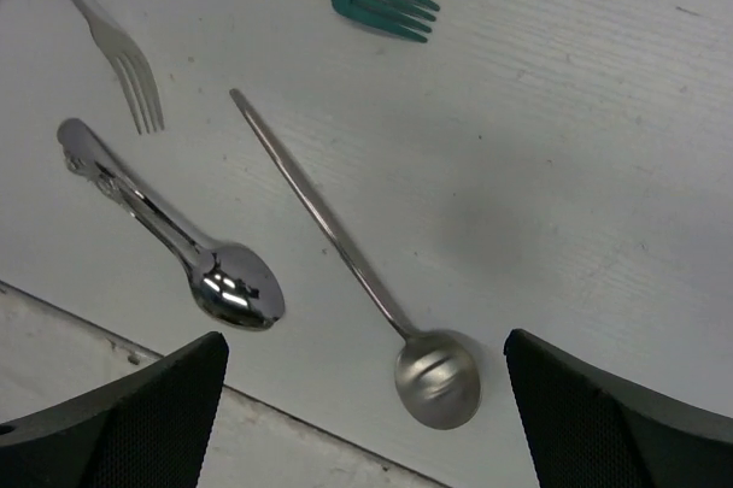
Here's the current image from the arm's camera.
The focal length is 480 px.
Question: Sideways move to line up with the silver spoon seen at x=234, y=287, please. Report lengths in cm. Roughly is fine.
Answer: Left 8 centimetres

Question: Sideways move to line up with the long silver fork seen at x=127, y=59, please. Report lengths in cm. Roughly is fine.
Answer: Left 13 centimetres

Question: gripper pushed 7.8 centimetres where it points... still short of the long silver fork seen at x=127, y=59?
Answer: Yep

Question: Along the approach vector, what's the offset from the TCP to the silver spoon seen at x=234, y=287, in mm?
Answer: About 89 millimetres

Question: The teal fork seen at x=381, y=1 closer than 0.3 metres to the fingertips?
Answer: Yep

